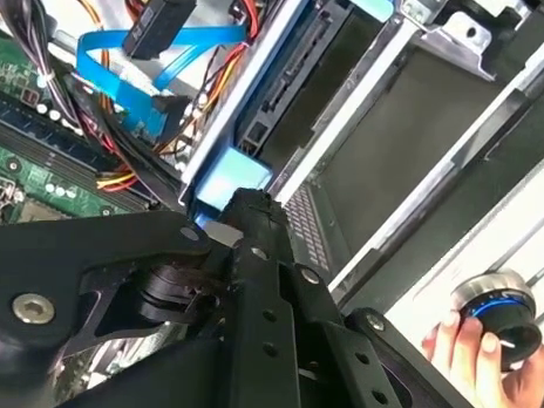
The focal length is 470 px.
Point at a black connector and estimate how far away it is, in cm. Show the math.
Location: (169, 7)
Edge pixels: (141, 13), (175, 36)
Size in pixels = √((175 − 141)² + (36 − 13)²) = 41 px
Actual size ≈ 1.3 cm
Depth = focal length × actual size ÷ size in pixels = 470 × 1.3 ÷ 41 = 14.9 cm
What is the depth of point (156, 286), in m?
0.108
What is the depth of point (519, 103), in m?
0.159
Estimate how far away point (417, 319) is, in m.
0.429
